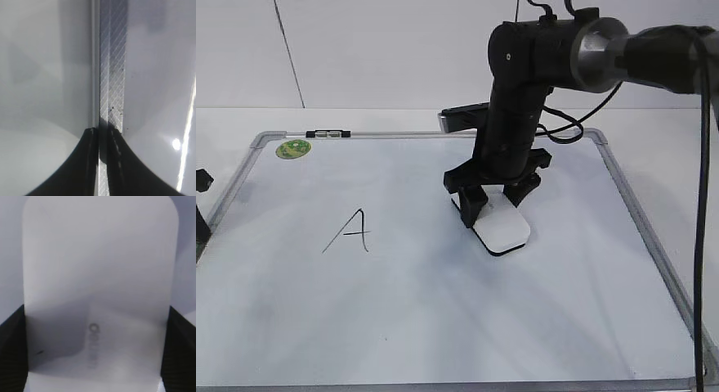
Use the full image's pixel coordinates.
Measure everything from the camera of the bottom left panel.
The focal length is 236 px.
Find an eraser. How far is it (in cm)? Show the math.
Location: (100, 257)
Edges: (23, 286), (171, 286)
Size in pixels = 171 − 23 = 148 px
Actual size ≈ 6.1 cm
Distance = focal length × actual size ÷ size in pixels = 236 × 6.1 ÷ 148 = 9.7 cm
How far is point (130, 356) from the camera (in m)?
0.10
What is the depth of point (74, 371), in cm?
10.6
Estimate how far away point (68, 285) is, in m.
0.10
